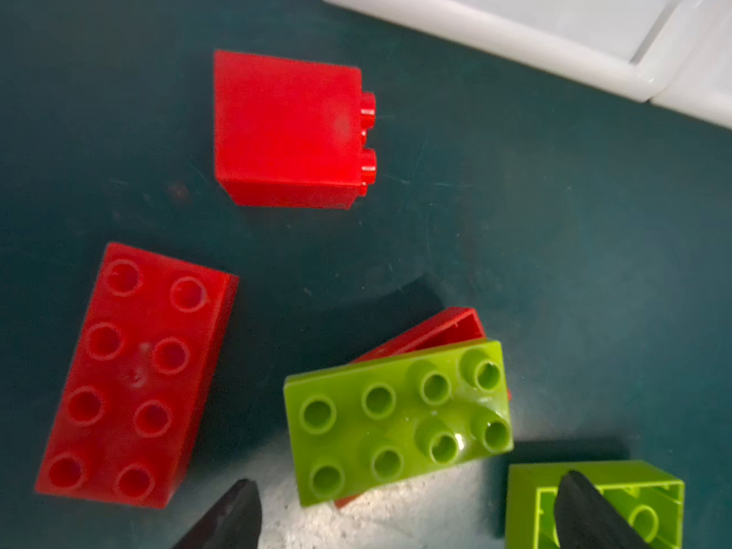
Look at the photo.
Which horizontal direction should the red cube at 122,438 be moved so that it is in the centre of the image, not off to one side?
Right
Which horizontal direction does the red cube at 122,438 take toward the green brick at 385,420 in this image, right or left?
Right
